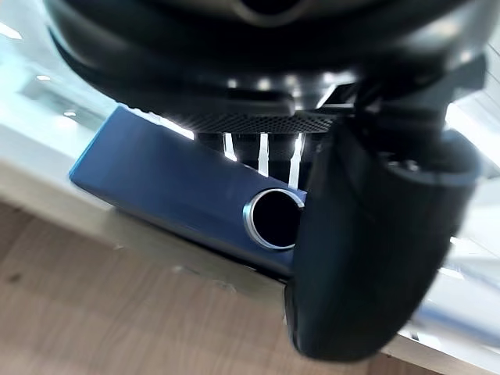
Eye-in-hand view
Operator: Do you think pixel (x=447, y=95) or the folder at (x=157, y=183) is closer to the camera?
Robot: Between pixel (x=447, y=95) and the folder at (x=157, y=183), the lens is nearest to pixel (x=447, y=95).
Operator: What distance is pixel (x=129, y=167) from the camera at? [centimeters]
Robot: In camera coordinates, pixel (x=129, y=167) has a depth of 10.7 centimeters.
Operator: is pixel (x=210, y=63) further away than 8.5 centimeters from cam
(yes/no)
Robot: no
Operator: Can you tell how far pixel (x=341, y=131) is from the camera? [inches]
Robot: The camera sees pixel (x=341, y=131) at a depth of 2.1 inches.
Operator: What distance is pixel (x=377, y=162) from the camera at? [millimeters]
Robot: The distance between the lens and pixel (x=377, y=162) is 46 millimeters.
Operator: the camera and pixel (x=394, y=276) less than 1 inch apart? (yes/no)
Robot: no
